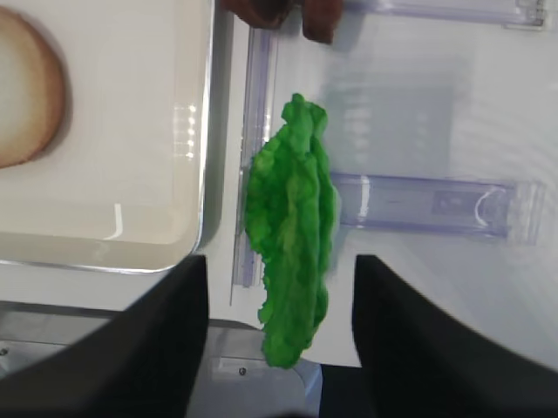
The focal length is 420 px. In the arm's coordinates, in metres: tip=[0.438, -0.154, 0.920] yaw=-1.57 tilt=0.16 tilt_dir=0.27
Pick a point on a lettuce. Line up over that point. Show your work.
Lettuce: at (292, 236)
Going straight down, the gripper lands at: (284, 232)
Offset right in the picture ≈ 0.003 m
Offset up in the picture ≈ -0.002 m
Picture right, in the arm's axes = (cos(yaw), sin(yaw)) = (cos(-1.57), sin(-1.57)) = (0.001, -1.000)
Picture up, in the arm's axes = (-sin(yaw), cos(yaw)) = (1.000, 0.001)
Move = offset right · picture right + offset up · picture up = 0.003 · (0.001, -1.000) + (-0.002) · (1.000, 0.001) = (-0.002, -0.003) m
New position = tip + move = (0.438, -0.154) + (-0.002, -0.003) = (0.436, -0.157) m
Distance to move = √((-0.002)² + (-0.003)²) = 0.004 m
Lined up before the move (within 0.02 m)? 0.004 < 0.02, so yes
